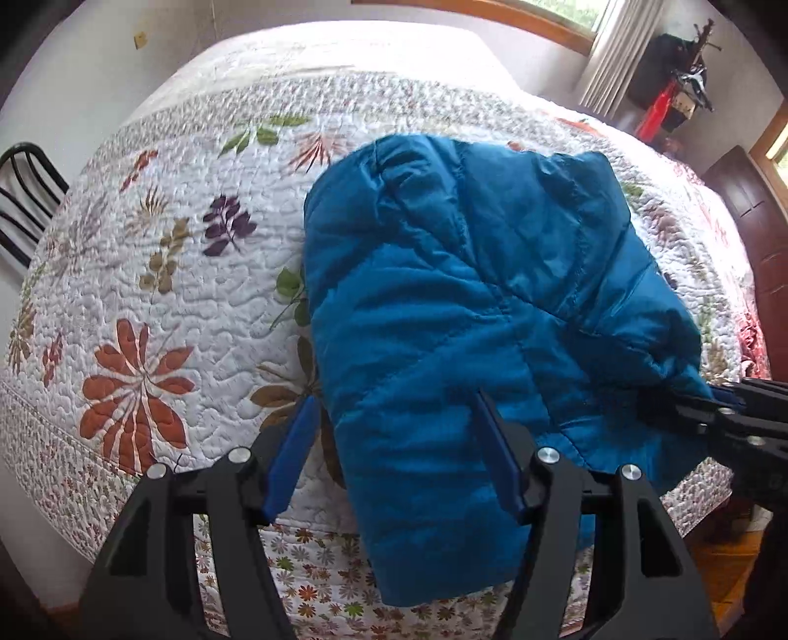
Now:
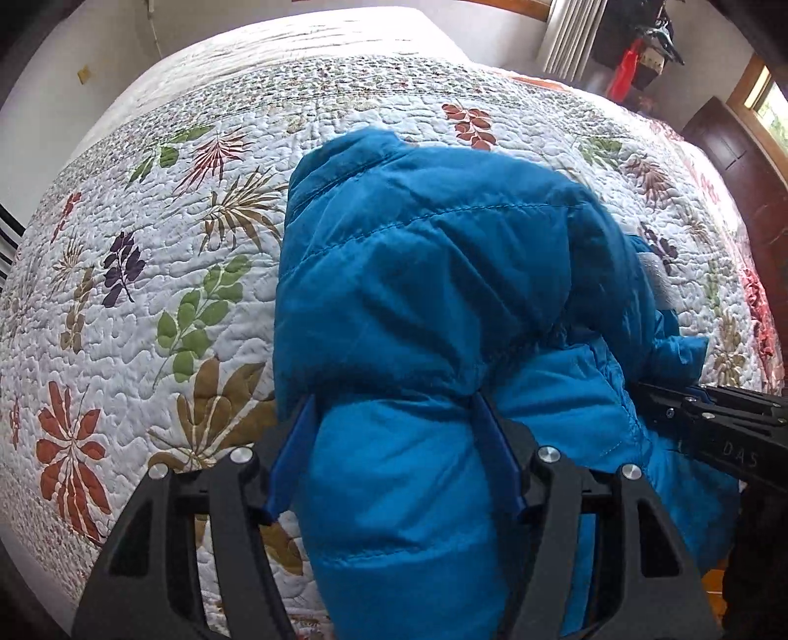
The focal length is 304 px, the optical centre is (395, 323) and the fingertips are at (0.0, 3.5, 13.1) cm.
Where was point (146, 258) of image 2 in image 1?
[257, 221]
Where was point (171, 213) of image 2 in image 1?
[282, 188]
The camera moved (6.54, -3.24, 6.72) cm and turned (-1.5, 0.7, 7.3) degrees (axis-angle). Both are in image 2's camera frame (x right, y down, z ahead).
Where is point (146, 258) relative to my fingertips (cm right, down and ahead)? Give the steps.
Same point in image 1: (257, 221)
Lens distortion: too large to triangulate
Depth by eye ~ 19.0 cm
Right of the camera ~ -21.5 cm
Down from the camera ~ -5.6 cm
Offset = (right, down, depth) - fingertips = (-21.5, -5.6, 19.0) - (0.0, 3.5, 13.1) = (-21.5, -9.1, 5.9) cm
If I closed now, would that point be between the fingertips? no
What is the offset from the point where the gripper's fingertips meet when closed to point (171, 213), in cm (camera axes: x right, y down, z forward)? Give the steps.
Same point in image 1: (282, 188)
Lens distortion: too large to triangulate
Depth by eye ~ 20.7 cm
Right of the camera ~ -20.5 cm
Down from the camera ~ -10.0 cm
Offset = (right, down, depth) - fingertips = (-20.5, -10.0, 20.7) - (0.0, 3.5, 13.1) = (-20.5, -13.5, 7.6) cm
If I closed now, would that point be between the fingertips? no
